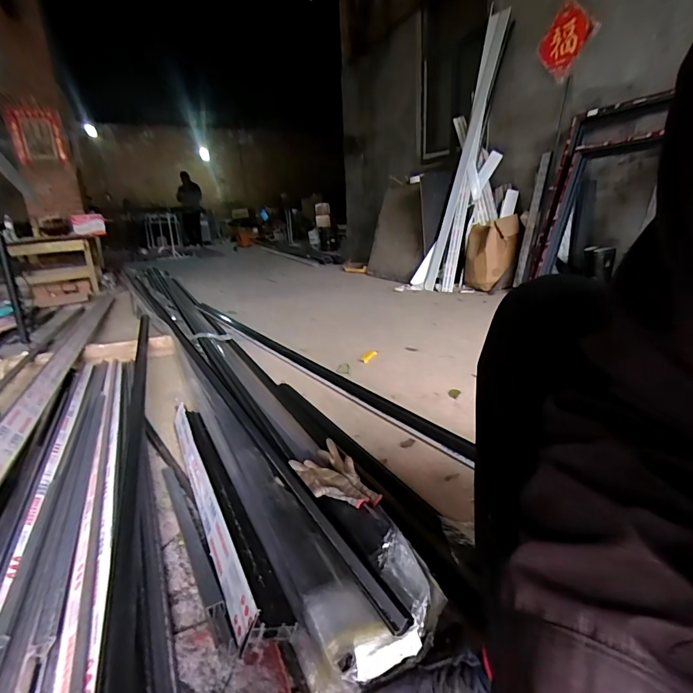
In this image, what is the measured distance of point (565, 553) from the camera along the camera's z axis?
8.53 inches

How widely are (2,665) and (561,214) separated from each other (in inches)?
113.77

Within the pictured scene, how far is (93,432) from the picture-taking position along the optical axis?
111.8 centimetres

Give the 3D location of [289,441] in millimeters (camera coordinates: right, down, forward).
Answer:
(-137, 228, 1010)

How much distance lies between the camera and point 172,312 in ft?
7.49

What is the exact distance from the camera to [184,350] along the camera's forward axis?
66.69 inches

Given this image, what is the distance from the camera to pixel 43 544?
724 millimetres

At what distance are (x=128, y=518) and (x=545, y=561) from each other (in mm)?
778

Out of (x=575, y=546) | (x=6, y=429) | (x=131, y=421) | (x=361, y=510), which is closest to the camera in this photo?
(x=575, y=546)

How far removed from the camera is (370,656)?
19.69 inches

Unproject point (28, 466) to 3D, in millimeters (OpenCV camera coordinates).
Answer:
(-707, 267, 934)

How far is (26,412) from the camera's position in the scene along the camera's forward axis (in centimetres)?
100.9

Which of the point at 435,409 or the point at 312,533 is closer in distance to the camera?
the point at 312,533

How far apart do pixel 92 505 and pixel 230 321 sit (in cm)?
152.1

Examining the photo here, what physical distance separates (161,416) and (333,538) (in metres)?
0.88

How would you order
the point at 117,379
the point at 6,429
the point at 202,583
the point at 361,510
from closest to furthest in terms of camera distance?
the point at 202,583 < the point at 361,510 < the point at 6,429 < the point at 117,379

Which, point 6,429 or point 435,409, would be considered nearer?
point 6,429

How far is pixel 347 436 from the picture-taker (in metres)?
1.12

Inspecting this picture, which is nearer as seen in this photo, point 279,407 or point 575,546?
point 575,546

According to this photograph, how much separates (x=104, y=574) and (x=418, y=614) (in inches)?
18.07

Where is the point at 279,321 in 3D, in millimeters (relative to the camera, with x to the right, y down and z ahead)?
(-395, -147, 2487)

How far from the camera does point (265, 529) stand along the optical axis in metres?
0.71

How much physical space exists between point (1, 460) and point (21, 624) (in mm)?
370
